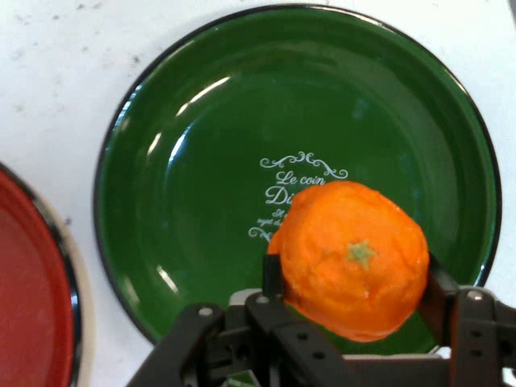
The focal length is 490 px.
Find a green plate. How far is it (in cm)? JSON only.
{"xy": [275, 101], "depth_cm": 30.8}
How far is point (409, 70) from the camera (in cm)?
28.4
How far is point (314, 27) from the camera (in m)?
0.291
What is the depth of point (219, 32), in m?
0.290
